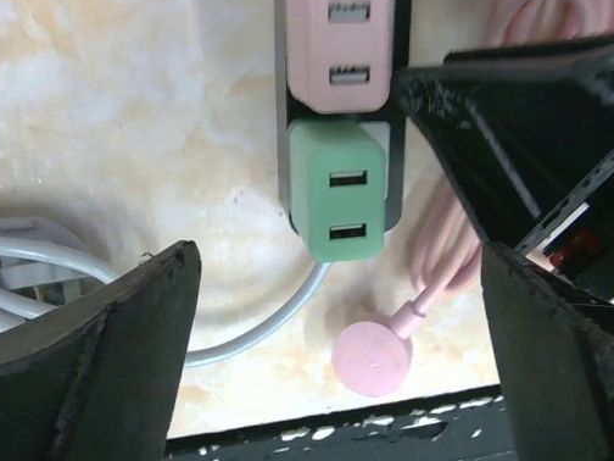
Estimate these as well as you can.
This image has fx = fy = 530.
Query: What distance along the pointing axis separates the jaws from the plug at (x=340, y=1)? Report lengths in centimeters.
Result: Still 5.4cm.
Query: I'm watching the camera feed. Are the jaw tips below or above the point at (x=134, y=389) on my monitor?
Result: The jaw tips appear above the point at (x=134, y=389) in the image.
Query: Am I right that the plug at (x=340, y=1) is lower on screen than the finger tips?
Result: No.
